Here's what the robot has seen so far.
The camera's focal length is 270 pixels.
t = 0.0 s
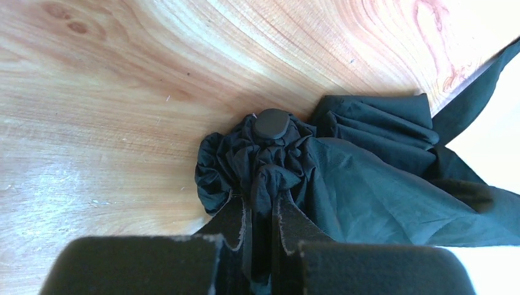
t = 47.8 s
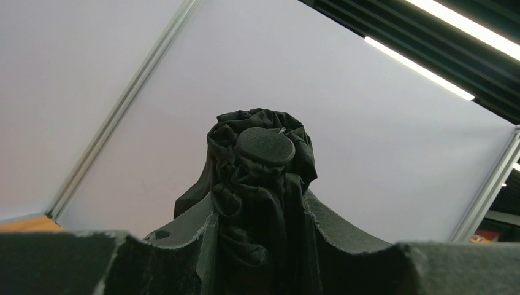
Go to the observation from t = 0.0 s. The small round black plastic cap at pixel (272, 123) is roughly 15 mm across.
